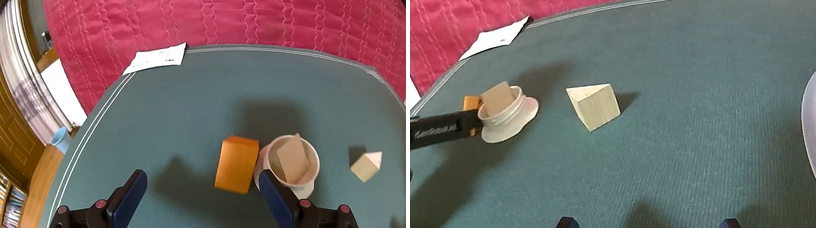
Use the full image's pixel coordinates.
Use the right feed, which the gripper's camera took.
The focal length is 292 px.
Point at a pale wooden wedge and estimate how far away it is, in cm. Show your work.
Pixel: (594, 106)
Edges: (575, 111), (614, 93)
Size in the image = √((614 - 575)² + (111 - 93)²) = 43 px
Actual size ≈ 3.2 cm
Depth = focal length · actual size / size in the image = 292 · 3.2 / 43 = 21.7 cm
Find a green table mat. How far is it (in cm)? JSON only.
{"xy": [693, 120], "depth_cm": 20.6}
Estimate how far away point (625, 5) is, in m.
0.452
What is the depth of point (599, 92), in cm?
20.6
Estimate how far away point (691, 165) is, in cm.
17.8
